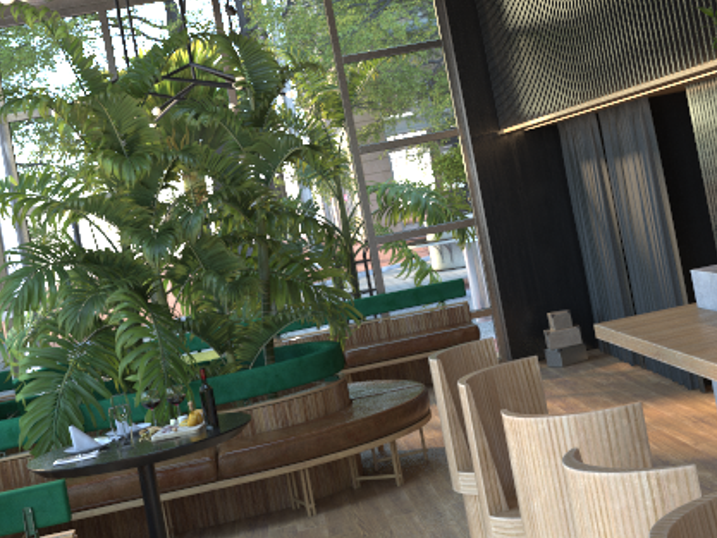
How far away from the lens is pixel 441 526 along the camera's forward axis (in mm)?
7928

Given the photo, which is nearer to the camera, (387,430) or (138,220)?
(387,430)

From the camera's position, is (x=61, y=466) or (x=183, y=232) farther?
(x=183, y=232)

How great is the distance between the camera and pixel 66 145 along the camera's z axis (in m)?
13.4

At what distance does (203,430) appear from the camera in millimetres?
7663

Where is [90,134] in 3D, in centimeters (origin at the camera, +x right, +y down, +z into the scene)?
(-169, -86, 982)

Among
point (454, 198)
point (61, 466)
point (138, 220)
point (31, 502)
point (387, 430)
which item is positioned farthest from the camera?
point (454, 198)

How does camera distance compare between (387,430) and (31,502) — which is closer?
(31,502)

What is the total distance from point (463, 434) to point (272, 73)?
4.89 meters

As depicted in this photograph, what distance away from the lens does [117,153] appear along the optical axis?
939cm

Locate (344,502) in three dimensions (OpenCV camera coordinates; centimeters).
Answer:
(-7, 135, 906)

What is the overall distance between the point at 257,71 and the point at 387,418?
246 cm

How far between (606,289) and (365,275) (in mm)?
2233

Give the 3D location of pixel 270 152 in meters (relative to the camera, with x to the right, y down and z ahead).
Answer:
(-0.55, -0.74, 9.71)

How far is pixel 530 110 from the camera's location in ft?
38.9

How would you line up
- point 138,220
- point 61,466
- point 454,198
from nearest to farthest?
point 61,466 < point 138,220 < point 454,198

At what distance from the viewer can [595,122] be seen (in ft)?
38.5

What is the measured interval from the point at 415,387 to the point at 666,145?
2.44 meters

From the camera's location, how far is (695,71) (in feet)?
24.0

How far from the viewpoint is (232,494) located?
30.2ft

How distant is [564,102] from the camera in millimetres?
10566

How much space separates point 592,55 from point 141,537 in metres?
3.96

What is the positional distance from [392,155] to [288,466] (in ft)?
17.3
